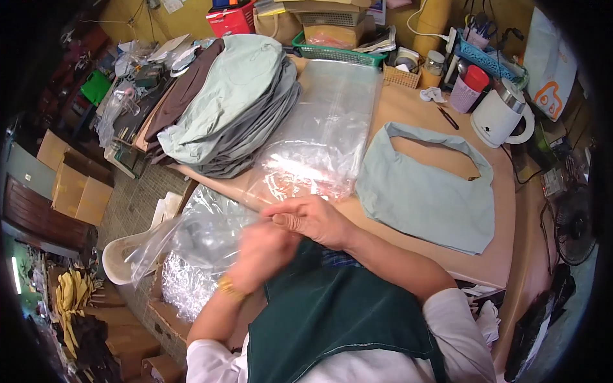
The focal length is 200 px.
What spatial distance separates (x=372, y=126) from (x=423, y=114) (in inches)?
7.80

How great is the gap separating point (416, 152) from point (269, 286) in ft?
1.718

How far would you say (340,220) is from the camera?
261 millimetres

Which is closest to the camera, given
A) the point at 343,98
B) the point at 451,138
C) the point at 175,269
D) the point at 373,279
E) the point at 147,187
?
the point at 373,279

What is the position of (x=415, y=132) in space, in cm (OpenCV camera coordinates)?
(27.7, -15.0, 43.3)

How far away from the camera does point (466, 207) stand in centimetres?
36.2

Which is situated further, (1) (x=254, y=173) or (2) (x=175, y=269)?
(2) (x=175, y=269)

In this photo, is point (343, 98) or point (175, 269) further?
point (175, 269)

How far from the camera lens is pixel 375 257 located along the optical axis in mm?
263

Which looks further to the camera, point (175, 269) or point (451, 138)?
point (175, 269)

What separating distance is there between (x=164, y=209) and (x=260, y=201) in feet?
2.699

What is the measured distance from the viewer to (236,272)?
25.1 centimetres

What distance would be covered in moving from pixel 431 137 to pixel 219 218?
71.7 centimetres

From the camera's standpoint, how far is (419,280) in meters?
0.261

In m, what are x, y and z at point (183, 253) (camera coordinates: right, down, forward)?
(-0.450, 0.226, 0.604)

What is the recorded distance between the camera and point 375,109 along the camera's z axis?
50.5 centimetres

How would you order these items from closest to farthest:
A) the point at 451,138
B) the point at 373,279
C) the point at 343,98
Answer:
the point at 373,279
the point at 451,138
the point at 343,98

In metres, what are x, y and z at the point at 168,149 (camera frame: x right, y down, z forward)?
(-0.368, -0.113, 0.427)

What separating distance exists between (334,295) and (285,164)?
32.0 cm

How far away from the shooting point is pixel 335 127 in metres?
0.487

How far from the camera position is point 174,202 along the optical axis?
3.011 ft

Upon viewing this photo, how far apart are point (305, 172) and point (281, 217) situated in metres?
0.236

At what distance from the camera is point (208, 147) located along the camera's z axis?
37.2 cm
